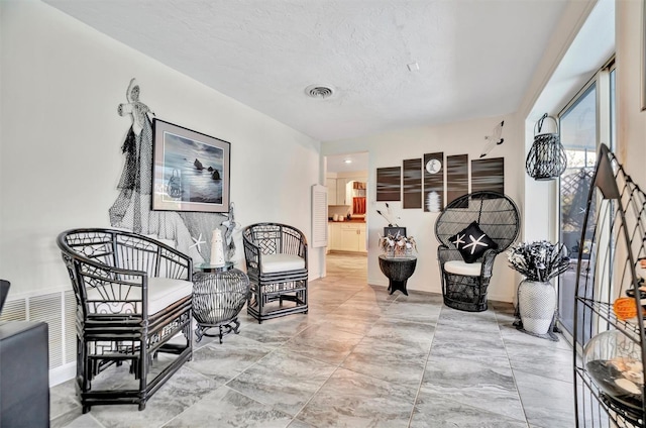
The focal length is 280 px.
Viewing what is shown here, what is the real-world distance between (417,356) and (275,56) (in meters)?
2.59

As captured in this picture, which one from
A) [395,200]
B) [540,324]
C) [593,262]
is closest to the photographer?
[593,262]

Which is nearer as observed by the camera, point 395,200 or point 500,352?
point 500,352

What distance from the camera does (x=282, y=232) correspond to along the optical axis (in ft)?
12.3

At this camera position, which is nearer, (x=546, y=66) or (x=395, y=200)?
(x=546, y=66)

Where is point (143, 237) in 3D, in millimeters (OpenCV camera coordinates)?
(-1345, 178, 2105)

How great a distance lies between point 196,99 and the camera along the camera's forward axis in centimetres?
272

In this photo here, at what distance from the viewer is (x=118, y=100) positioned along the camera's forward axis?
6.97ft

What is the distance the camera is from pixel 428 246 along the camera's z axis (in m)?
3.99

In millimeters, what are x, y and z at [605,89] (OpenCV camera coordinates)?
(1908, -843, 1896)

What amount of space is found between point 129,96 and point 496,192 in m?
3.98

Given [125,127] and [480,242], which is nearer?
[125,127]

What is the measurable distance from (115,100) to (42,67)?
1.35 feet

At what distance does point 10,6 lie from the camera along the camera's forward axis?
5.33 feet

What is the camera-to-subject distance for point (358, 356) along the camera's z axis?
6.92 feet

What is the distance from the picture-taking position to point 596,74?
1.98m

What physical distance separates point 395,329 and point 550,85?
7.87 ft

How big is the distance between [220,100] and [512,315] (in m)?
3.86

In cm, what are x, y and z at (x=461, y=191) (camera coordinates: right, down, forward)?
(188, -31, 380)

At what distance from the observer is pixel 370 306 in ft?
10.9

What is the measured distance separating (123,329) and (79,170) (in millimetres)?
1164

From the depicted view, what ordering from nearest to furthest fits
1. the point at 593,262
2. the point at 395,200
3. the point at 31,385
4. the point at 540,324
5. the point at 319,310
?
the point at 31,385, the point at 593,262, the point at 540,324, the point at 319,310, the point at 395,200

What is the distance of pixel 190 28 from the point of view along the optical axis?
6.39 feet
